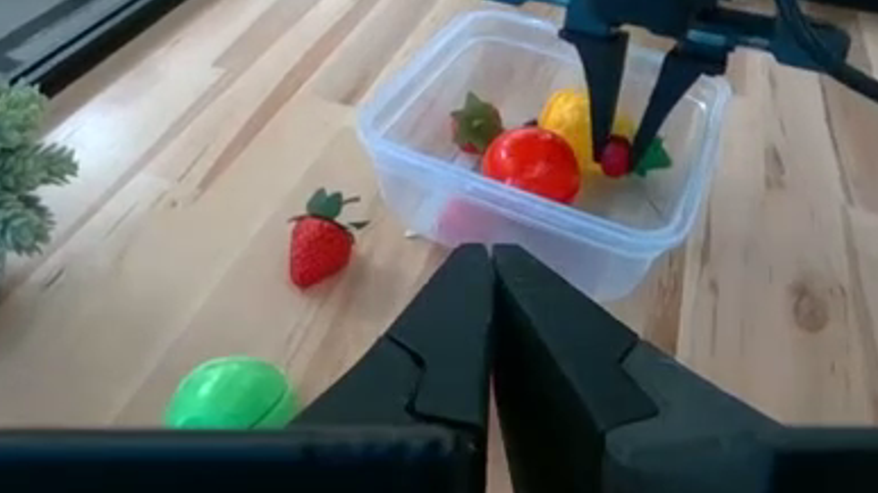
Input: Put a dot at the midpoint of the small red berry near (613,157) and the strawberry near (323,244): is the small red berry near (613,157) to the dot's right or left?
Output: right
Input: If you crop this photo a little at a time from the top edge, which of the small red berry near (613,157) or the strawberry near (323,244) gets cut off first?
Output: the small red berry
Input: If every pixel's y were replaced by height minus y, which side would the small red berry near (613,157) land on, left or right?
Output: right
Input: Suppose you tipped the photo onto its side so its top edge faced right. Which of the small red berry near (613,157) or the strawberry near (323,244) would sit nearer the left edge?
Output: the strawberry
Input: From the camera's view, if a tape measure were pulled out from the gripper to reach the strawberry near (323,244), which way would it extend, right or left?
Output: left
